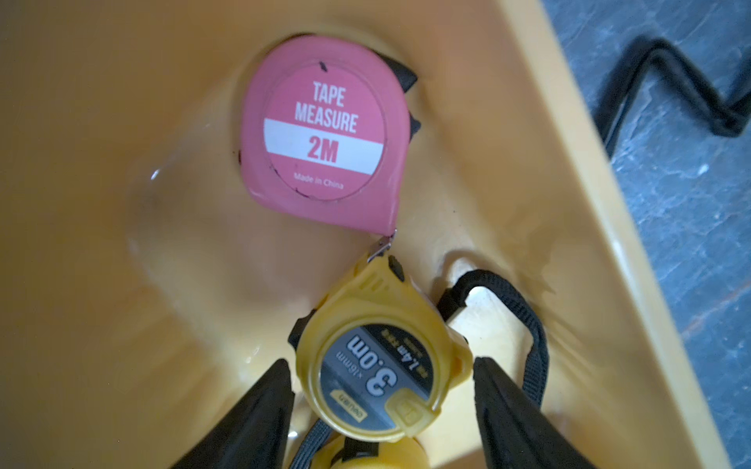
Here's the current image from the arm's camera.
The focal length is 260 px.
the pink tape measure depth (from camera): 8.5 cm.
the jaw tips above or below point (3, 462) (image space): Above.
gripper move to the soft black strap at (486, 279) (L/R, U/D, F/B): 4.7 cm to the right, 1.7 cm up, 3.1 cm forward.
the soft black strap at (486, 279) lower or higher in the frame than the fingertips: Higher.
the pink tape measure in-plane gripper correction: 1.6 cm to the left, 7.7 cm up.
